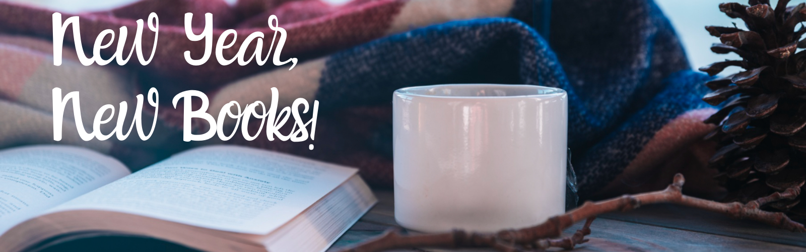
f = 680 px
the white ceramic mug at x=478, y=156 depth (from camera) = 30.8 centimeters
distance from camera to the book page at x=219, y=190 = 33.8 centimeters
lens-to-surface at x=445, y=168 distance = 31.4 centimeters
more remote of the surface at x=774, y=104 and the surface at x=514, y=3 = The surface at x=514, y=3
depth of the surface at x=791, y=128 = 31.2 centimeters
Euclidean the white ceramic mug at x=478, y=156–the book page at x=219, y=190 = 12.9 centimeters
the surface at x=774, y=104 / the surface at x=791, y=128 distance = 1.3 centimeters
